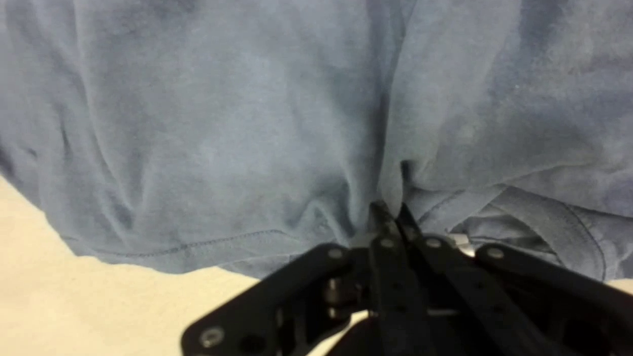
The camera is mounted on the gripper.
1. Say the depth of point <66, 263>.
10.1in
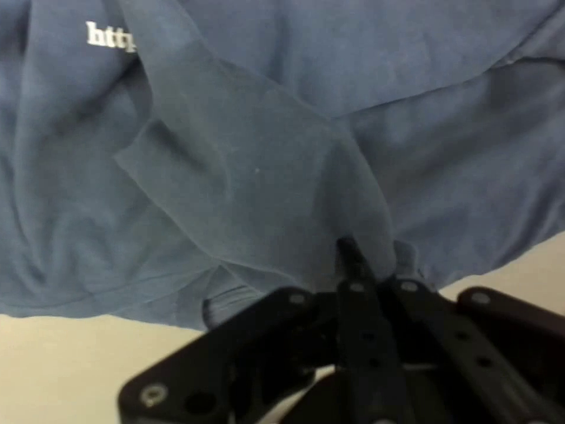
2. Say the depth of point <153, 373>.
3.6in
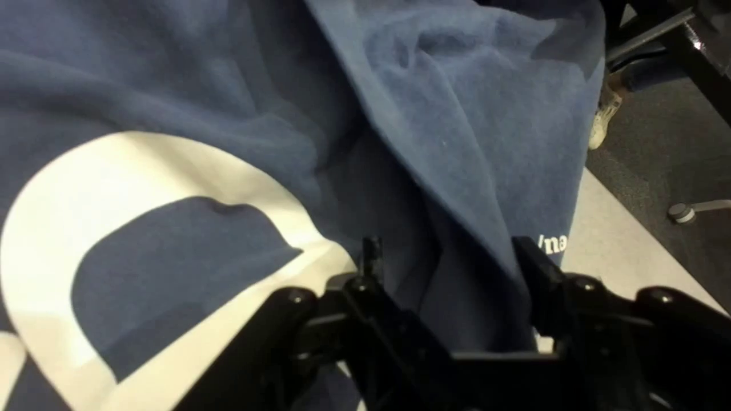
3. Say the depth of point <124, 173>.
6.3in
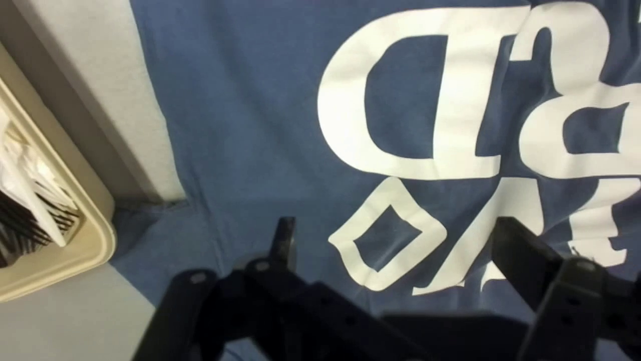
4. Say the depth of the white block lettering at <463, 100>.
9.1in
